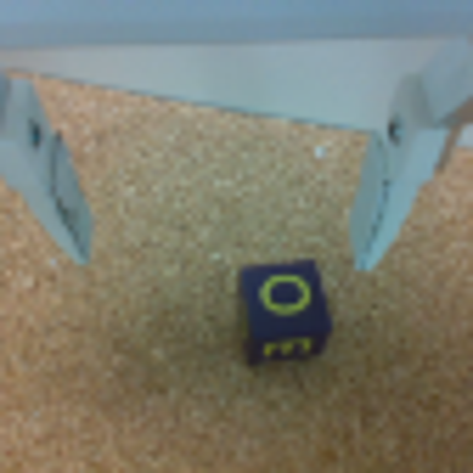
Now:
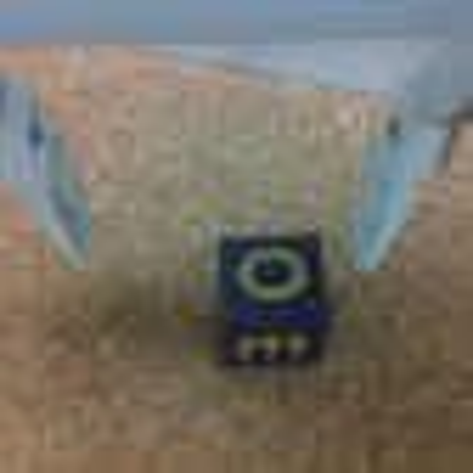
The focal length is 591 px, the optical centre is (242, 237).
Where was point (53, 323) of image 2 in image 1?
[111, 339]
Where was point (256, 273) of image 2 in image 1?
[273, 294]
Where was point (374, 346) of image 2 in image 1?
[359, 339]
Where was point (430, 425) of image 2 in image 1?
[404, 395]
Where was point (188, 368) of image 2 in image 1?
[222, 367]
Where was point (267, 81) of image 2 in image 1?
[254, 119]
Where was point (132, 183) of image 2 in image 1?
[154, 216]
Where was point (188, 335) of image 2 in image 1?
[218, 341]
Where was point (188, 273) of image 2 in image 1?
[210, 290]
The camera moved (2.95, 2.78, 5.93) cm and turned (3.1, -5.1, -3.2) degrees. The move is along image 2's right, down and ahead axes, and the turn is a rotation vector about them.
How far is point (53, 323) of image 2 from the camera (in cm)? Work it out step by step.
In image 1: (111, 339)
Lens distortion: small
Without the rotation = (111, 339) rotated by (-3.1, 5.1, 3.2) degrees = (158, 364)
Parallax in x = 158 − 53 = 105 px
Pixels from centre = 158 − 242 = -84 px
Depth = (focal length × move right − pixels from centre × move ahead) / parallax = (591 × 2.95 − (-84) × 5.93) / 105 = (1743.45 − (-498.12)) / 105 = 2241.57 / 105 = 21.3 cm
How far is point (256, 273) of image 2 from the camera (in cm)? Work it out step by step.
In image 1: (273, 294)
Lens distortion: small
Without the rotation = (273, 294) rotated by (-3.1, 5.1, 3.2) degrees = (322, 330)
Parallax in x = 322 − 256 = 66 px
Pixels from centre = 322 − 242 = 80 px
Depth = (focal length × move right − pixels from centre × move ahead) / parallax = (591 × 2.95 − 80 × 5.93) / 66 = (1743.45 − 474.4) / 66 = 1269.05 / 66 = 19.2 cm
